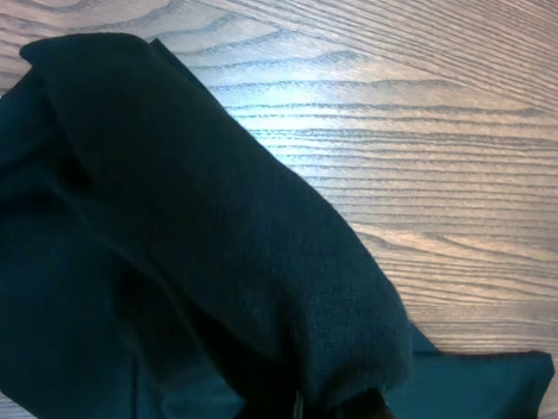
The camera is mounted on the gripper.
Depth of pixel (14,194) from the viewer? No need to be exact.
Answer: 0.22 m.
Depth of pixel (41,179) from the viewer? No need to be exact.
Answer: 0.22 m.
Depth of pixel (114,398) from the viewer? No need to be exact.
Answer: 0.24 m.
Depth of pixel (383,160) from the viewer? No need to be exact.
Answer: 0.28 m.
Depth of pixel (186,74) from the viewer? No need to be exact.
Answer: 0.24 m.
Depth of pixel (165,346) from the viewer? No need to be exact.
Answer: 0.24 m.
